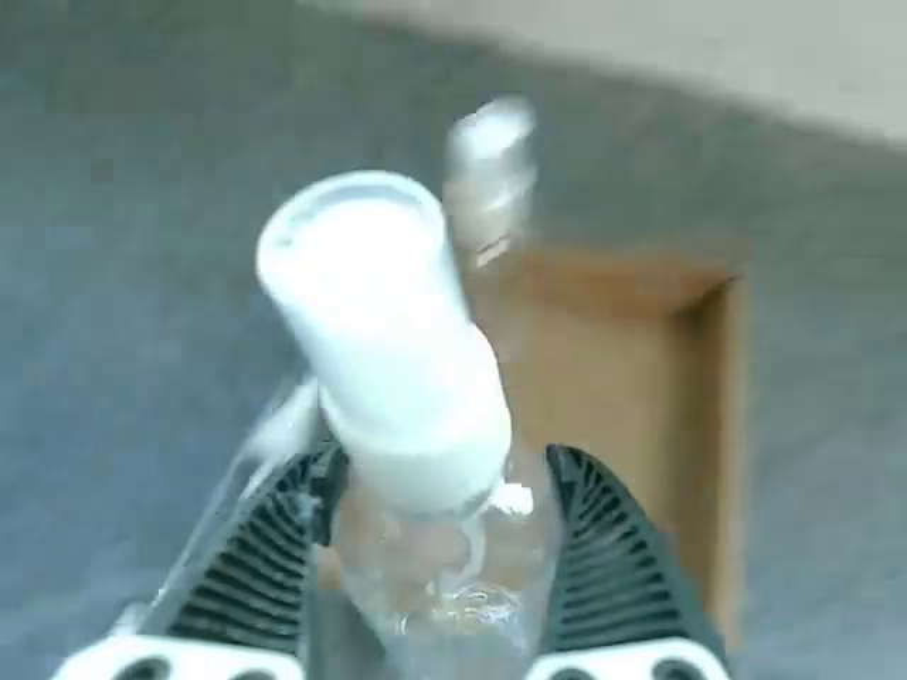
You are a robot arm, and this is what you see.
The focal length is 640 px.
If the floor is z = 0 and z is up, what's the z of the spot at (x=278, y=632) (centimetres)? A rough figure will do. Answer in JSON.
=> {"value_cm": 20}
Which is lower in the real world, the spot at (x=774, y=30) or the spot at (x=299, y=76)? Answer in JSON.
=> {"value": "spot at (x=299, y=76)"}
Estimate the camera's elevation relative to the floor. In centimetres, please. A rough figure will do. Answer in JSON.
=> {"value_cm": 29}
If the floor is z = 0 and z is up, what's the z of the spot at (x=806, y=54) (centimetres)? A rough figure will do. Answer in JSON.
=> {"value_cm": 4}
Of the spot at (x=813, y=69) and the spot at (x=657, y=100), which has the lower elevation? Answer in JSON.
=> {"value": "spot at (x=657, y=100)"}
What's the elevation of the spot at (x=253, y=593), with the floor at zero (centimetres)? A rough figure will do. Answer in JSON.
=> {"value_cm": 20}
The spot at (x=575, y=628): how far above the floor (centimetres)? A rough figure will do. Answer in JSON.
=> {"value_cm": 20}
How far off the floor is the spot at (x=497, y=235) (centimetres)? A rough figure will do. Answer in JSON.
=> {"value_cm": 10}
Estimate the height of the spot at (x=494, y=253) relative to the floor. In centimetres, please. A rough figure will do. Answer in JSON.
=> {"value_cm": 9}
